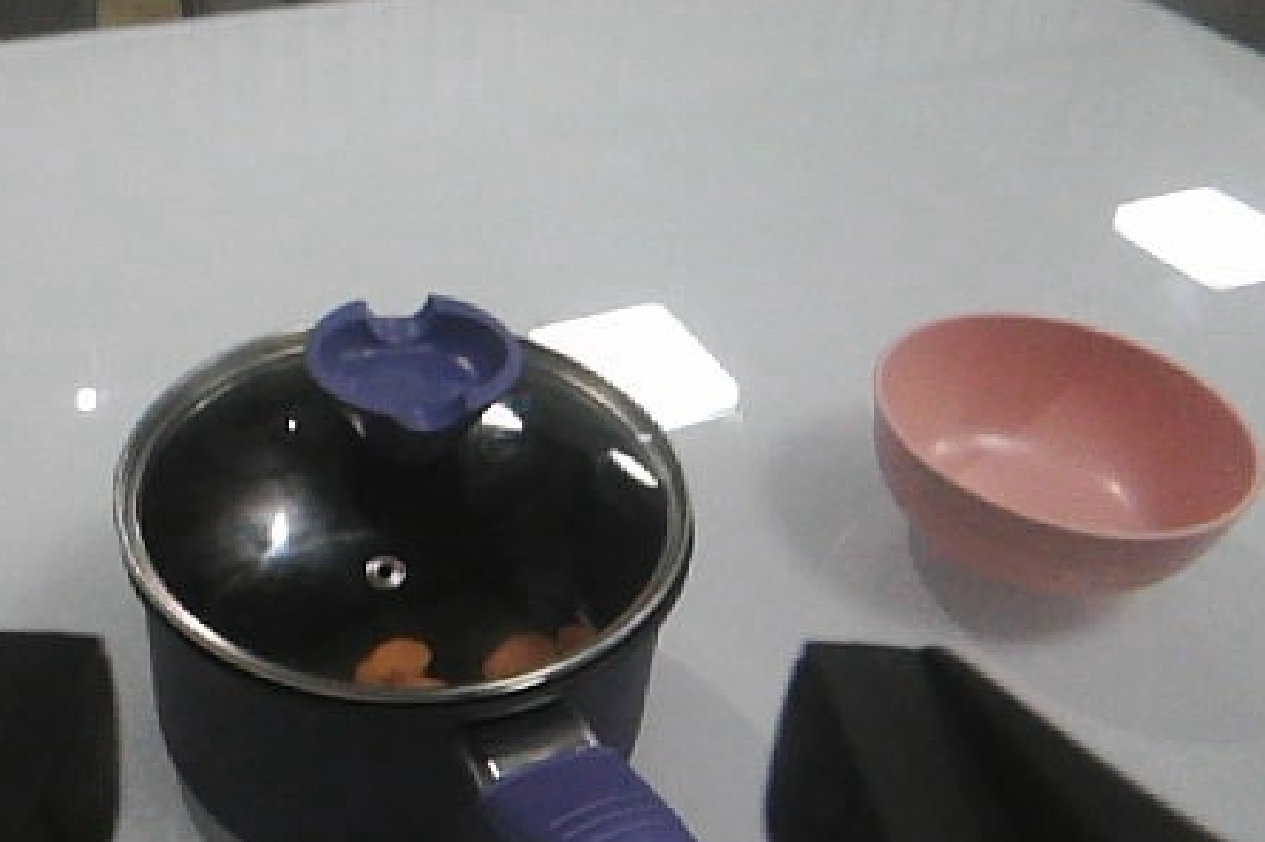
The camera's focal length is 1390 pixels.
Prompt: I need the width of the bowl. Report lengths in centimeters. Tell me briefly.
Response: 13.1 cm

Prompt: Before I go further, how long is the lid, in centimeters? Tell me briefly.
Response: Best guess, 16.6 cm.

